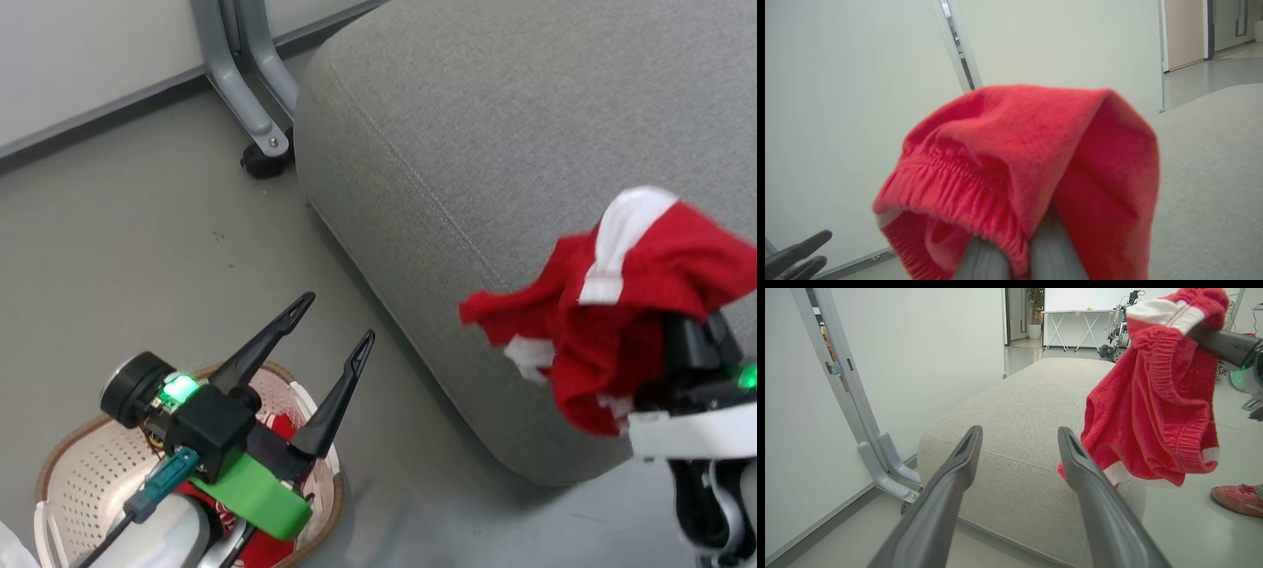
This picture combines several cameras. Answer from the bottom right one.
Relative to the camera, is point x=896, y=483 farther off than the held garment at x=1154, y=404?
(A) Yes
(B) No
A
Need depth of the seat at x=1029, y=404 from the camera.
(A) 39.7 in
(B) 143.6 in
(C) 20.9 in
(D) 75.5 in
C
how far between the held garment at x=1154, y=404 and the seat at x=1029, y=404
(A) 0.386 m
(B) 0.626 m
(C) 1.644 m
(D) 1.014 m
A
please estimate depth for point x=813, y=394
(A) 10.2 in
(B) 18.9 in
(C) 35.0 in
B
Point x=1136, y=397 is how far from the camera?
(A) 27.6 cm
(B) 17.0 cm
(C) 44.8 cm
B
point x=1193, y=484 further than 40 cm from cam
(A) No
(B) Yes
B
